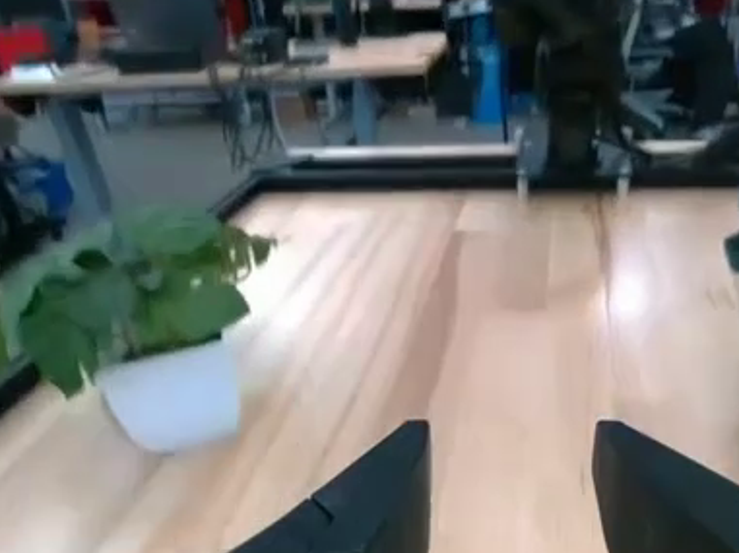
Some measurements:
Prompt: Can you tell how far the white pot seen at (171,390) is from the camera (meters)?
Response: 0.338

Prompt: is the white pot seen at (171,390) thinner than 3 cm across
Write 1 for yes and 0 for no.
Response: 0

